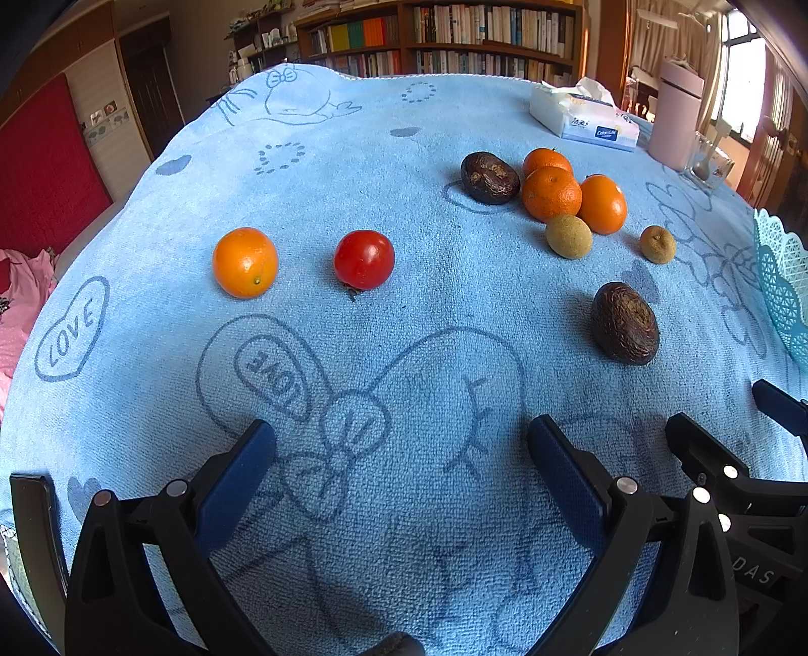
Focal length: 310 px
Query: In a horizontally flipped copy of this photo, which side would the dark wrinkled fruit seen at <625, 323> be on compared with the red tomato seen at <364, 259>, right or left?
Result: left
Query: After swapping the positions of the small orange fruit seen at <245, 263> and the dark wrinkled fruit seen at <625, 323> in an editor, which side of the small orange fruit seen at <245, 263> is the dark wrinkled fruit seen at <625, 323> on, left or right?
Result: left
